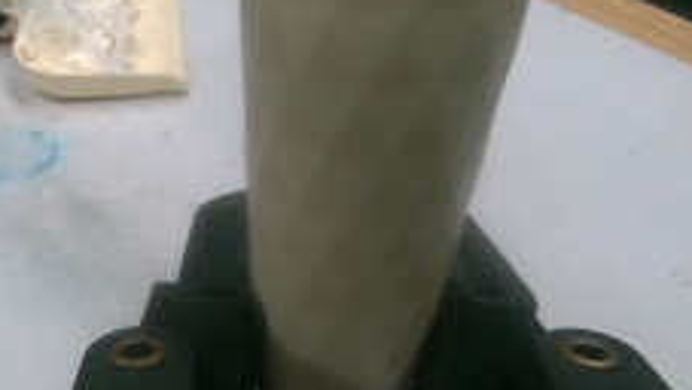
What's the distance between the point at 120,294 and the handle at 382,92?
~260 millimetres.
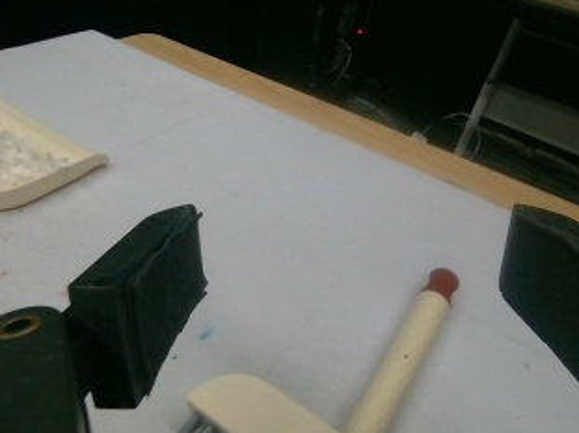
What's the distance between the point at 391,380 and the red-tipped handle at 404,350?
~20 millimetres.
